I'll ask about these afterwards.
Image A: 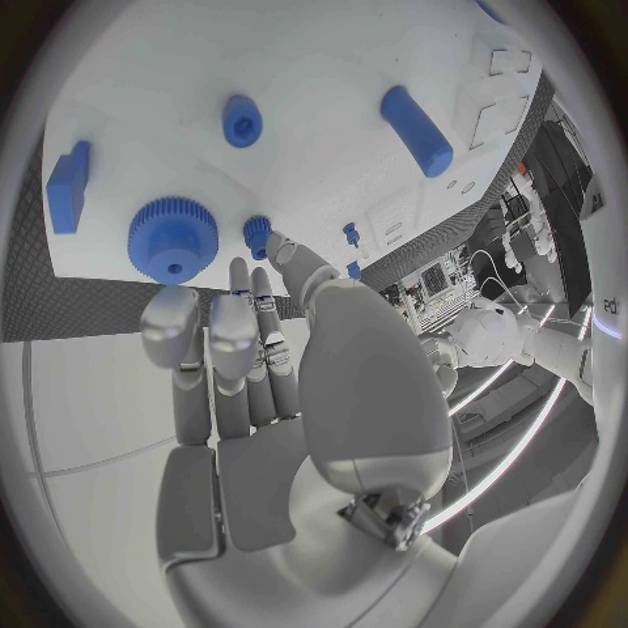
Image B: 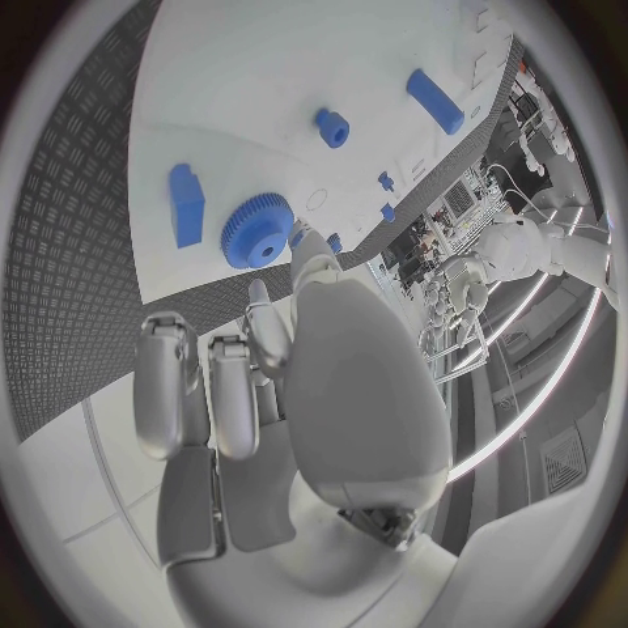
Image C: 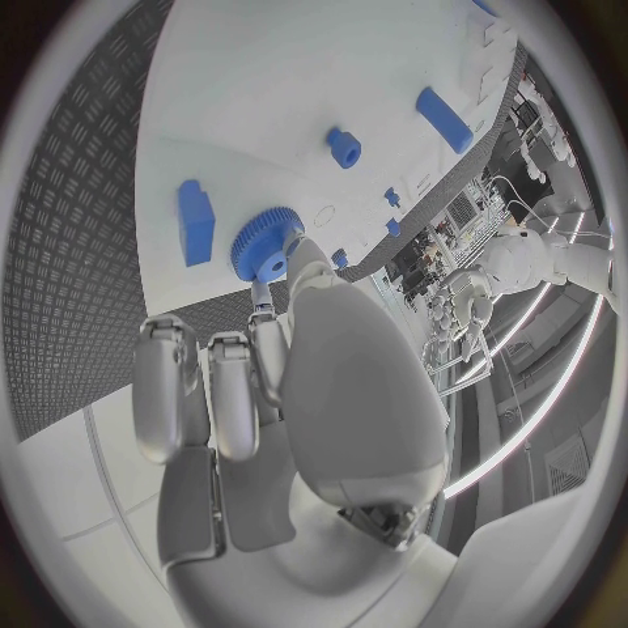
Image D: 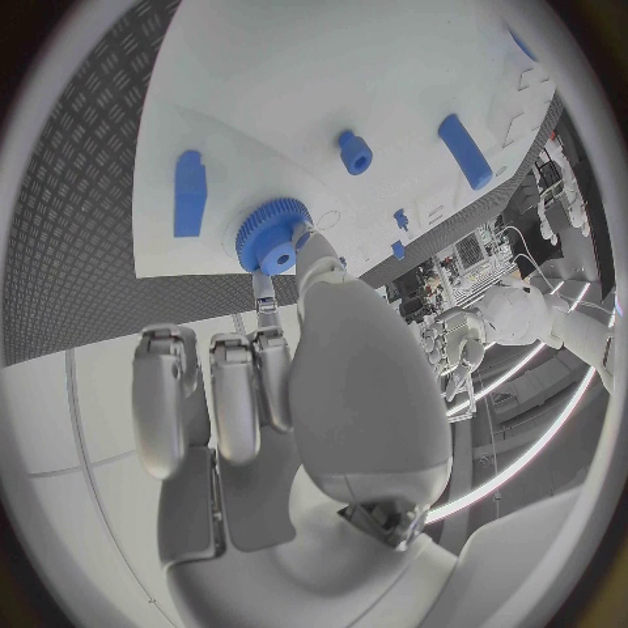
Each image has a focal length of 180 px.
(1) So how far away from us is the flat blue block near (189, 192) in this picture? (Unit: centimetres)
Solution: 5.0 centimeters
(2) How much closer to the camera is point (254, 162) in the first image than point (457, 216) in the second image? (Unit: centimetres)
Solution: 156.0 centimeters
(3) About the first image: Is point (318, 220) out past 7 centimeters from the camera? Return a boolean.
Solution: true
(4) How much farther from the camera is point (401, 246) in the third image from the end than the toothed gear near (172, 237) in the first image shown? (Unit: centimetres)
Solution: 151.0 centimeters
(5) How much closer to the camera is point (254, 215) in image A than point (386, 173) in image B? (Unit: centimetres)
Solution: 6.1 centimeters
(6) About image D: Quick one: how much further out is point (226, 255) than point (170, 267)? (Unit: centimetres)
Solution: 2.6 centimeters
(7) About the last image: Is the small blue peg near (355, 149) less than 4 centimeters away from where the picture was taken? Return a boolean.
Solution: false
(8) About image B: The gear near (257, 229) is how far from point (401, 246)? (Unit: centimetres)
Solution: 184.4 centimeters
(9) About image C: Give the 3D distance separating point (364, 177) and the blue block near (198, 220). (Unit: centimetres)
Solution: 13.7 centimeters
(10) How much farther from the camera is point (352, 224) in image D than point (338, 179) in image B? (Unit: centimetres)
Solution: 2.9 centimeters
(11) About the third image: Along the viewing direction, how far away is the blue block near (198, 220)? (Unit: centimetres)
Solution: 5.5 centimeters
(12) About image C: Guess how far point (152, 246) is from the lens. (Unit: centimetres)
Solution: 6.4 centimeters
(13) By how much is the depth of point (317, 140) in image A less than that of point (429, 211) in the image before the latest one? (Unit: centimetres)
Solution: 32.1 centimeters
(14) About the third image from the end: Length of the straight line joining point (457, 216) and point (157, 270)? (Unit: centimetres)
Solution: 272.8 centimeters
